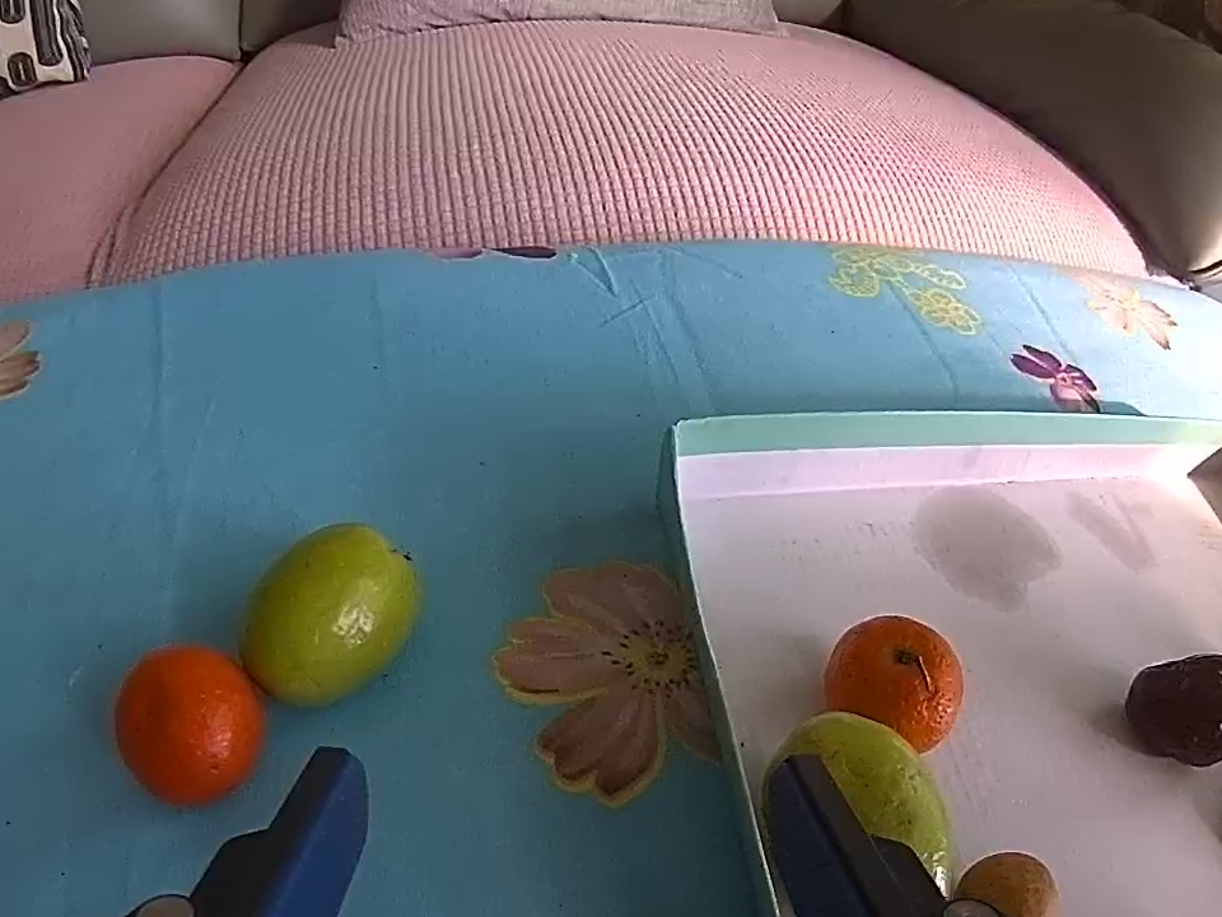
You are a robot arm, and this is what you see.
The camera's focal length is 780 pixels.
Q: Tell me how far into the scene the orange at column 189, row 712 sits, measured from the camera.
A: 16.2 centimetres
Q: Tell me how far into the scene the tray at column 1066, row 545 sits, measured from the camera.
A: 23.9 centimetres
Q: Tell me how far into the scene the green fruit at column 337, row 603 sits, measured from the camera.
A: 18.2 centimetres
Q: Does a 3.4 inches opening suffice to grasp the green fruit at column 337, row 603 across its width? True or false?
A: True
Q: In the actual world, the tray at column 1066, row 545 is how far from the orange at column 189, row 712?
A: 28.0 centimetres
